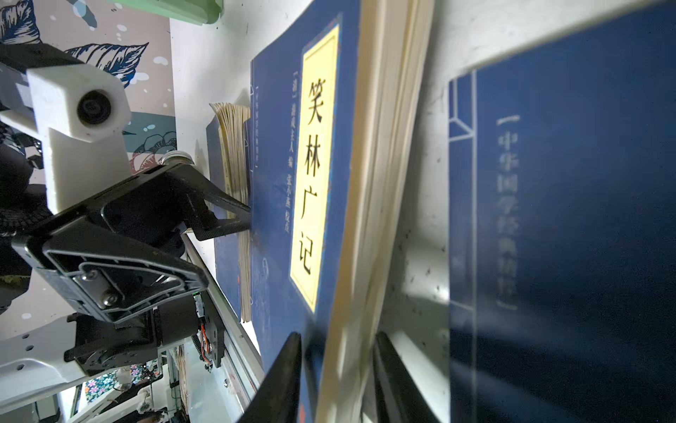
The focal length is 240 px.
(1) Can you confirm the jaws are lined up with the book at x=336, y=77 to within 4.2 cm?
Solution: no
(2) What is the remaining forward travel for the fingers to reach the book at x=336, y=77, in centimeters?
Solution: 2.7 cm
